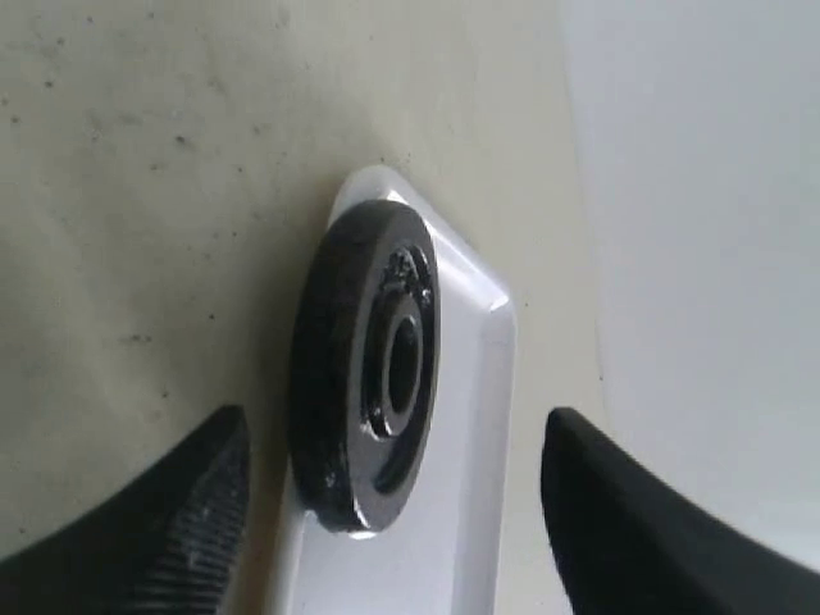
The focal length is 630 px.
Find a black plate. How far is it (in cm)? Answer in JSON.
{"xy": [340, 383], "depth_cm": 13.8}
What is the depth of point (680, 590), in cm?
6.7
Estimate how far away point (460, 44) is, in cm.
28.5
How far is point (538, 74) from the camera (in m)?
0.423
